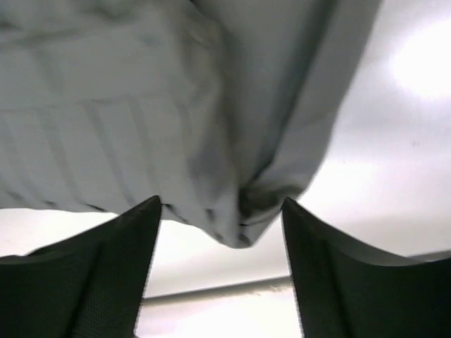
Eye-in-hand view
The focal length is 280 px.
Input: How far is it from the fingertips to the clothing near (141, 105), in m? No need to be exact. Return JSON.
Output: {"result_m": 0.09}
